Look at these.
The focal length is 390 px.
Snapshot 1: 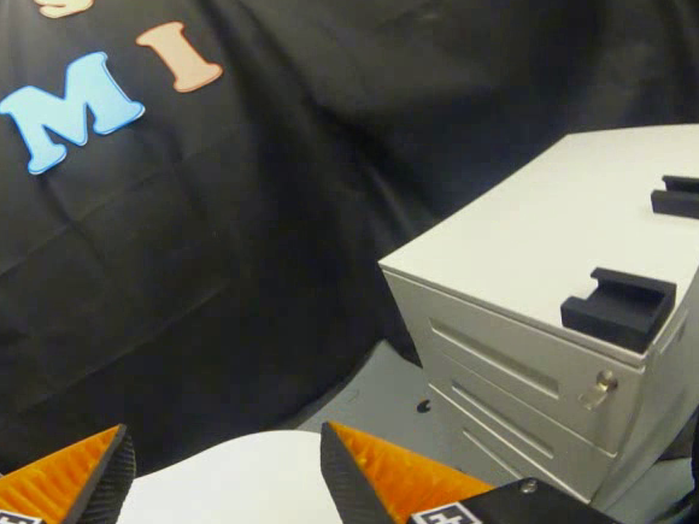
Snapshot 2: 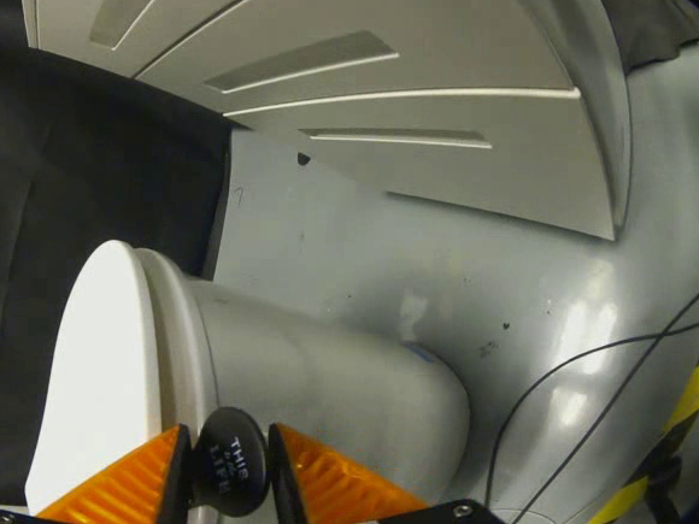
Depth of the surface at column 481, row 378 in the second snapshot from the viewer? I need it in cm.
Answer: Approx. 43.8 cm.
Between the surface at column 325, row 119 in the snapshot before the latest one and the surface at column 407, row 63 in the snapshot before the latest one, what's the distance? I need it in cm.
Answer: Approx. 32.0 cm.
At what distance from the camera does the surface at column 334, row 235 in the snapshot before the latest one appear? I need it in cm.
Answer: Approx. 115.3 cm.
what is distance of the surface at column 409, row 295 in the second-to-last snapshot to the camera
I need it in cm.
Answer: Approx. 44.8 cm.
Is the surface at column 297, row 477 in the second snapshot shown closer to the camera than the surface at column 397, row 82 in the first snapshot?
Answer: Yes.
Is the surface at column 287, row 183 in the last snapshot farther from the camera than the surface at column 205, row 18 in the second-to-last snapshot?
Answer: No.
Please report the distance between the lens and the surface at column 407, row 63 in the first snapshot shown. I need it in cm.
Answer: Approx. 77.9 cm.
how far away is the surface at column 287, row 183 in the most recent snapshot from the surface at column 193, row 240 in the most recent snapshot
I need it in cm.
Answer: Approx. 38.9 cm.
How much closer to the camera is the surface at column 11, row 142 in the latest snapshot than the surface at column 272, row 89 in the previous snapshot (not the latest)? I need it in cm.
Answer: 39.8 cm.
